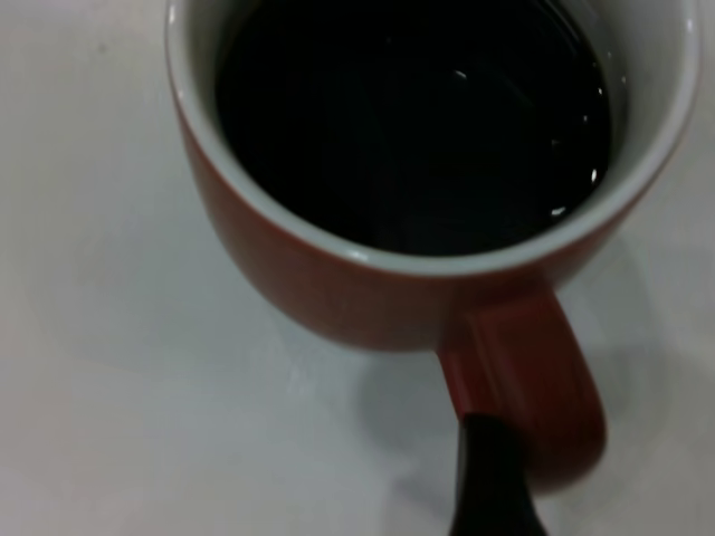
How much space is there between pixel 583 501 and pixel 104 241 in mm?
154

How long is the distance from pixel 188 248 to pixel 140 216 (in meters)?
0.017

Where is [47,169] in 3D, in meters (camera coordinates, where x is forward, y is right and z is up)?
(0.200, -0.089, 0.031)

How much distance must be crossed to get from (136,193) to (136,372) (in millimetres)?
52

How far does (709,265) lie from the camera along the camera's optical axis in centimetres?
20.2

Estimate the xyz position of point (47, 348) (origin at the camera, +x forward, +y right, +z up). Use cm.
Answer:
(19.2, -8.5, -2.1)

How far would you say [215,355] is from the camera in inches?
7.60

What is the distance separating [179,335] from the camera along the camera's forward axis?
0.194 meters

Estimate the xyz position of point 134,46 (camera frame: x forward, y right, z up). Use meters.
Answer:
(0.207, -0.065, 0.069)

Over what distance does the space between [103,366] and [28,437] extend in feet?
0.088

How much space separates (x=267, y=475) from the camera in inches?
7.41

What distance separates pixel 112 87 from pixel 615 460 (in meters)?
0.181

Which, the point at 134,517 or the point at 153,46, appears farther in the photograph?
the point at 153,46

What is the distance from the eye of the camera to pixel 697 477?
0.192 meters

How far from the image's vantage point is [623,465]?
192 millimetres

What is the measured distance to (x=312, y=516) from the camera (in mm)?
187

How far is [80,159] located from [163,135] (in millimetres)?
25

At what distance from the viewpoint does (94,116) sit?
0.203 m

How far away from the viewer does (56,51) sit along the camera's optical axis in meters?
0.206
